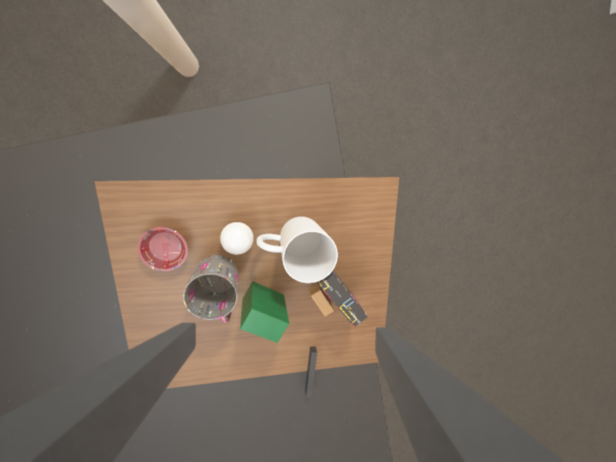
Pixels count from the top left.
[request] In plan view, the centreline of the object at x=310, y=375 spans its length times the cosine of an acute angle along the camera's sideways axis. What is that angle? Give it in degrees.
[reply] 84
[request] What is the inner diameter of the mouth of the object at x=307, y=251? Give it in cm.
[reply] 8.5
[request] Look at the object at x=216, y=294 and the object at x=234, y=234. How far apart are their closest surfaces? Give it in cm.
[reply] 2.1
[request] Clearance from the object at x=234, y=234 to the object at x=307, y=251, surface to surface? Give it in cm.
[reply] 1.1
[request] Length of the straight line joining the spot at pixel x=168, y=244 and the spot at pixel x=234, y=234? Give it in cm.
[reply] 13.2
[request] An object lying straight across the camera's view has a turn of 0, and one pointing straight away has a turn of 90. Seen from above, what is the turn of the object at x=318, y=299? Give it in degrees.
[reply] 60
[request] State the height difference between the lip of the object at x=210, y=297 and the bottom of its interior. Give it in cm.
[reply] 8.6
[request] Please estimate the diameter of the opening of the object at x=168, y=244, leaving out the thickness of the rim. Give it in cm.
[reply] 7.3
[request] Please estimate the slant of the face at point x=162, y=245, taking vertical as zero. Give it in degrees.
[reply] 90
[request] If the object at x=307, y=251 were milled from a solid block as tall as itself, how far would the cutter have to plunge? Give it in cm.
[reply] 10.5
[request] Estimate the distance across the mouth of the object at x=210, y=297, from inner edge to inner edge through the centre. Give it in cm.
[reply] 8.1
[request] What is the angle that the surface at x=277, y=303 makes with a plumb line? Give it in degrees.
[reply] 0
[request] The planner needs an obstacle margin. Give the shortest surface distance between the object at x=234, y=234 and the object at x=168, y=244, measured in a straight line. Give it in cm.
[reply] 5.9
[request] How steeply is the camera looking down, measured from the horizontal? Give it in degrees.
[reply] 71
